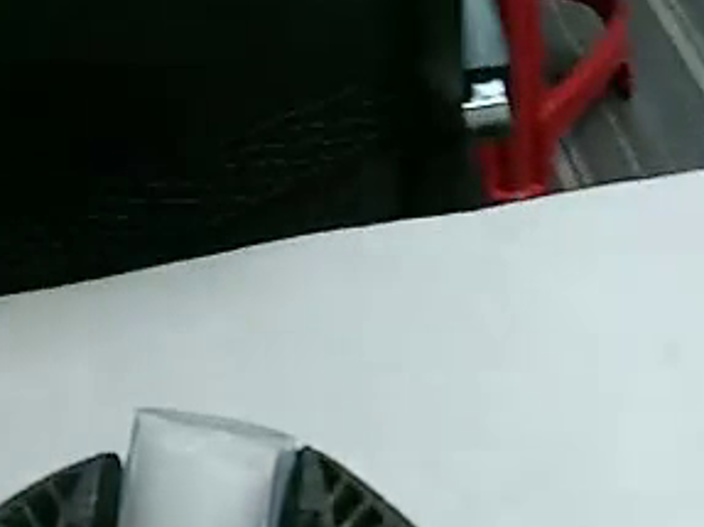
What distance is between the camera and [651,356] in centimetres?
51.4

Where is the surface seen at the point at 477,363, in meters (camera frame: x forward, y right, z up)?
(0.521, 0.058, -0.047)

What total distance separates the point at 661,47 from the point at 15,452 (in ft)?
5.523

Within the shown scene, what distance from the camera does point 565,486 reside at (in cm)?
46.9

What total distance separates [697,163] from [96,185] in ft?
4.175

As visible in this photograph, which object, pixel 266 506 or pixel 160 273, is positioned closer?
pixel 266 506

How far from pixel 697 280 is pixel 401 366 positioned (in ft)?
0.478

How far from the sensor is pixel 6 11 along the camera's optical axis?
0.573 m

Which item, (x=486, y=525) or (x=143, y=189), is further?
(x=143, y=189)

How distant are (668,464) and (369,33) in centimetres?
30.2

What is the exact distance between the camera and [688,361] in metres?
0.511

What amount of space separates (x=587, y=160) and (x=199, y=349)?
1.346 metres

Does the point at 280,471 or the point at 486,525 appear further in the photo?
the point at 486,525

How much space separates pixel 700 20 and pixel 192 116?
1.557 metres

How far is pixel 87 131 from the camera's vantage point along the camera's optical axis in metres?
0.654

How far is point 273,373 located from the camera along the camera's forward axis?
52.9 cm

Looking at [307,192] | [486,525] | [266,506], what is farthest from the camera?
[307,192]

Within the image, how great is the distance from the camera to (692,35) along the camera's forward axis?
1997 millimetres

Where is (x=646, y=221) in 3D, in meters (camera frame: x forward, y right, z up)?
(0.577, 0.145, 0.020)

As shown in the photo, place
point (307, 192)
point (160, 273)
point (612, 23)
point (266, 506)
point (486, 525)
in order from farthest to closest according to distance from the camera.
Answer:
1. point (612, 23)
2. point (307, 192)
3. point (160, 273)
4. point (486, 525)
5. point (266, 506)

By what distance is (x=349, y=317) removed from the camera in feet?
1.806

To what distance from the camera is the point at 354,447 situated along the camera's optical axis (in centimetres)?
49.3

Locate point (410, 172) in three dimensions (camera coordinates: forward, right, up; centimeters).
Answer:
(77.0, 3.9, 6.1)
